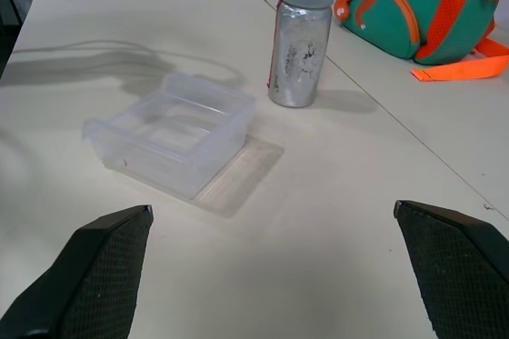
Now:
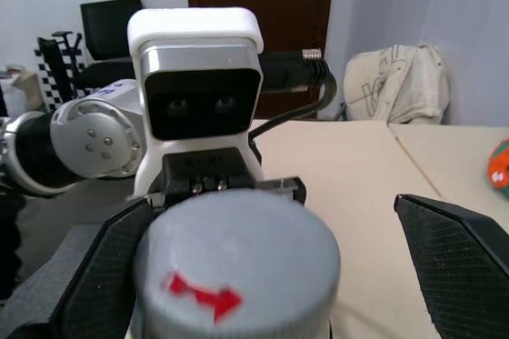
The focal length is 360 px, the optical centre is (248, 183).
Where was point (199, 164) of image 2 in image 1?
out of view
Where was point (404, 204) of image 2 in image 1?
on the gripper
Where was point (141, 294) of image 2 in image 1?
on the gripper
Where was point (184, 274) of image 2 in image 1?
moved
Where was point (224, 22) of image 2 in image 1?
out of view
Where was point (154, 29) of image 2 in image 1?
out of view
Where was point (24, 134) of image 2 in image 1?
out of view
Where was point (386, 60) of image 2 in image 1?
out of view
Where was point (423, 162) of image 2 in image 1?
hidden
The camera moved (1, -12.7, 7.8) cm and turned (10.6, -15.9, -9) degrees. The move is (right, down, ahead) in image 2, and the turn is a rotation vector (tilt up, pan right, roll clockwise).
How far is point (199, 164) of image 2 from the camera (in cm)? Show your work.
In image 1: out of view, so can't triangulate
Depth by eye ≈ 14.8 cm
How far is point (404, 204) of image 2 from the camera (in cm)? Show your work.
In image 1: it moves with the camera, so can't triangulate
Depth by eye ≈ 9.7 cm
